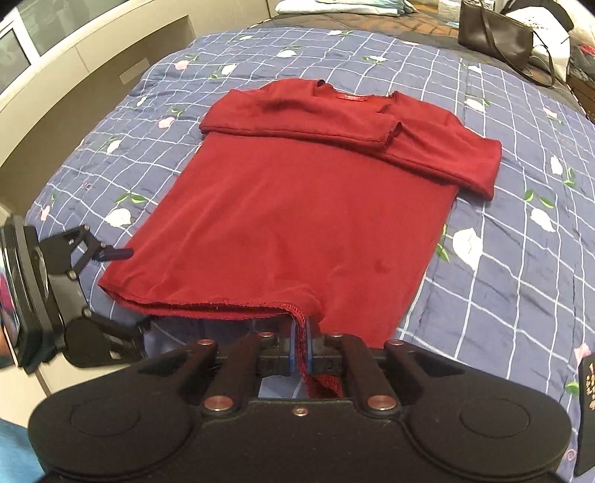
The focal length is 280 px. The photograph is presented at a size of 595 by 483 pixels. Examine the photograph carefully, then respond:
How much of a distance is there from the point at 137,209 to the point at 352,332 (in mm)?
373

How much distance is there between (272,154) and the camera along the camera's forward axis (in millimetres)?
388

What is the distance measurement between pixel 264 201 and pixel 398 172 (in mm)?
179

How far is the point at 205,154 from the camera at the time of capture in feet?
1.36

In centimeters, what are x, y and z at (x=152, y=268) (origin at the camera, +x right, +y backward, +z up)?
(-18.9, -31.8, -1.6)

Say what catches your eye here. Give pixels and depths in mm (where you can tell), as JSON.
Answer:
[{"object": "dark red long-sleeved shirt", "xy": [297, 207], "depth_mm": 337}, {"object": "dark handbag", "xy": [494, 41]}, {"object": "cabinet", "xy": [73, 92]}]

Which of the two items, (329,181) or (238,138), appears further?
(238,138)

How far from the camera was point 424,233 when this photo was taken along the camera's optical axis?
295 millimetres

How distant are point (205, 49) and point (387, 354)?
3.273 ft

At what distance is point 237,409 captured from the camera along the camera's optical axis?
2.14 inches

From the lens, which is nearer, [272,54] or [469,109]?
[469,109]

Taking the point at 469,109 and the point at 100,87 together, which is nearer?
the point at 469,109

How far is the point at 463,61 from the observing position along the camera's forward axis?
1.728 feet

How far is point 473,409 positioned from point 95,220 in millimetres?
535

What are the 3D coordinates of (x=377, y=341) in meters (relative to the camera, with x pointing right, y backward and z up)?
(0.072, -0.251, -0.082)

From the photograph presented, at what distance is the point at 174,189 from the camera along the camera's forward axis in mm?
387

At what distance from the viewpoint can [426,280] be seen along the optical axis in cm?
27.7

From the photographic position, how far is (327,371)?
0.10 metres
